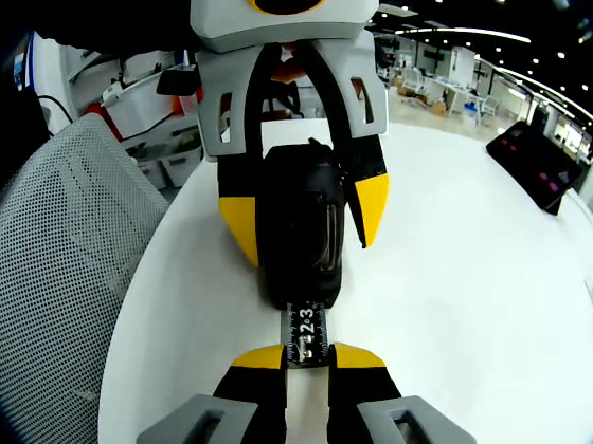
So how far away from us is the blade near x=307, y=333 in this picture? I need it in meters. Format: JSON
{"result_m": 0.117}

Which one is more in the foreground, pixel x=200, y=300 or pixel x=348, y=184? Format: JSON
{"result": "pixel x=348, y=184"}

Which object lies further away from the lens, pixel x=215, y=328 or pixel x=374, y=137? Format: JSON
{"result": "pixel x=215, y=328"}

Compute the norm of the vector from pixel x=455, y=129 to the blade near x=307, y=333. I need it in meters. Format: JSON
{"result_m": 3.480}

How far does pixel x=455, y=129 lie from the point of view of this shot? I need it in meters. Format: JSON
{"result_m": 2.392}

How far from the camera would you say pixel x=448, y=162 is? I need it in meters. Format: JSON
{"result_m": 0.305}

